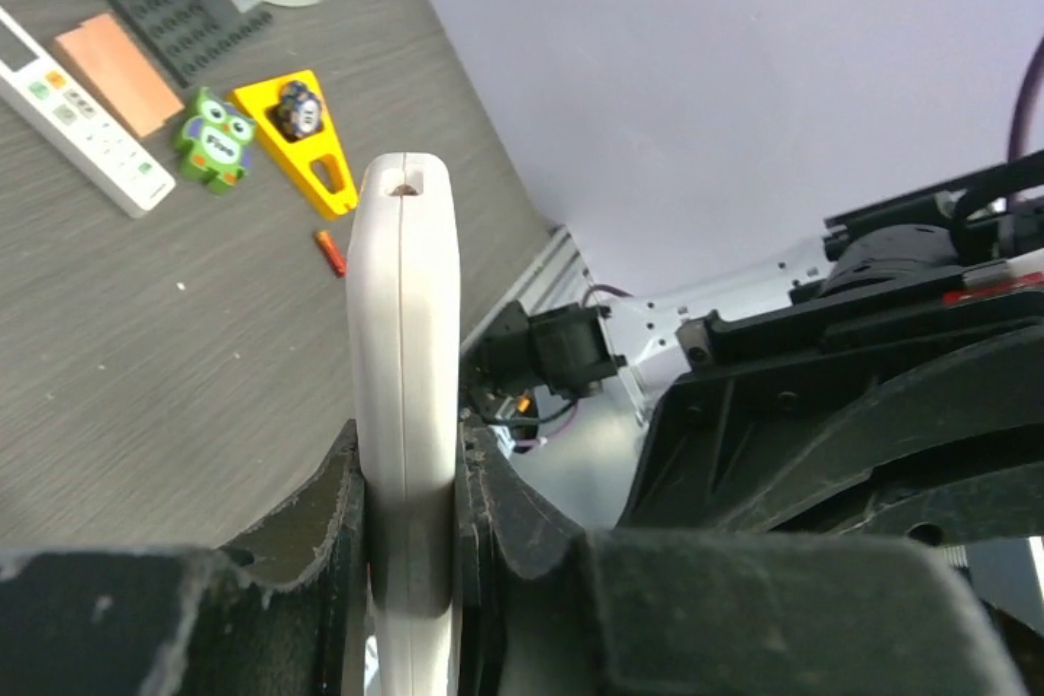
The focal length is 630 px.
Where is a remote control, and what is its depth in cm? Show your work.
Pixel: (405, 364)
Edge pixels: (357, 424), (457, 424)
Size in the image = 457 - 357 = 100 px
Actual size ≈ 1.6 cm
Depth = focal length · actual size / size in the image = 630 · 1.6 / 100 = 10.1 cm
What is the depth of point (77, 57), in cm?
40.4
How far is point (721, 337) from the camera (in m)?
0.209
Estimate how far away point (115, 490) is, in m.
0.375
